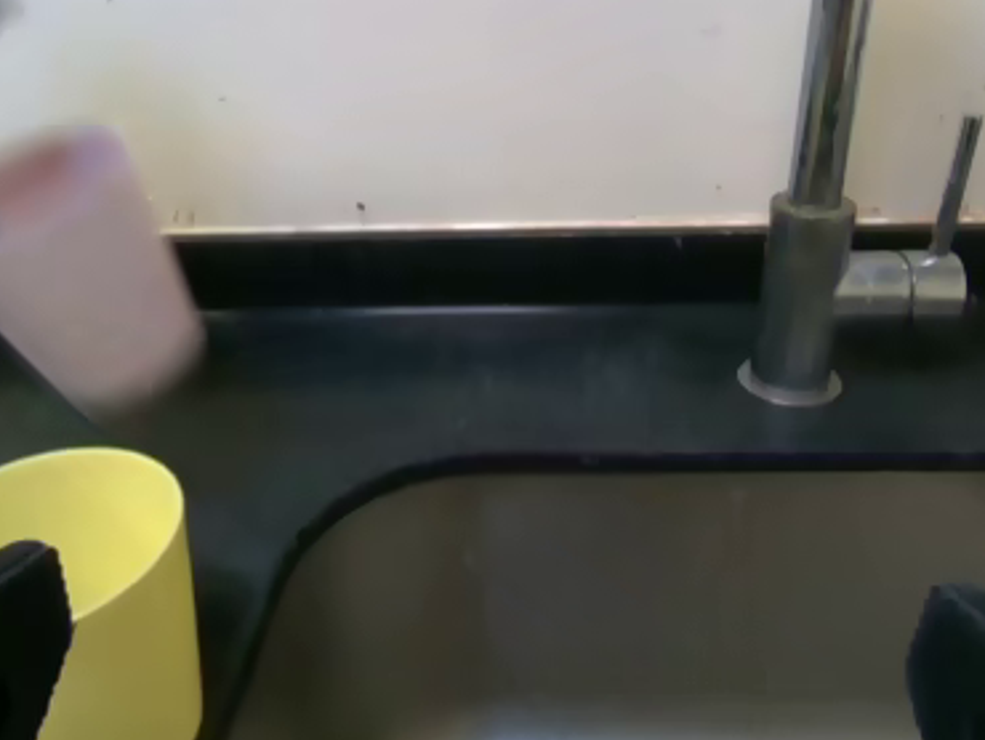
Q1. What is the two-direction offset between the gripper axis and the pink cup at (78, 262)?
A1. Left by 141 mm / down by 49 mm.

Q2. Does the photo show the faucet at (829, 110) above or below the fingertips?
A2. Above.

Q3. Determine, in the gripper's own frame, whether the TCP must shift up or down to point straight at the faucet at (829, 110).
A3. Down.

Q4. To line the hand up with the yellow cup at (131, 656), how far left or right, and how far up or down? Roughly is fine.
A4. Left by 93 mm / down by 108 mm.

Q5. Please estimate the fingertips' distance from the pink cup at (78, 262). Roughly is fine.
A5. 243 mm.

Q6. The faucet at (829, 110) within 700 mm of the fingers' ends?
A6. Yes.

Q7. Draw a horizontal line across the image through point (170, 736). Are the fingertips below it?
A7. No.

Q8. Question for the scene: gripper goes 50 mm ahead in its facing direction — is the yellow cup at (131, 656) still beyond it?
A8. Yes.

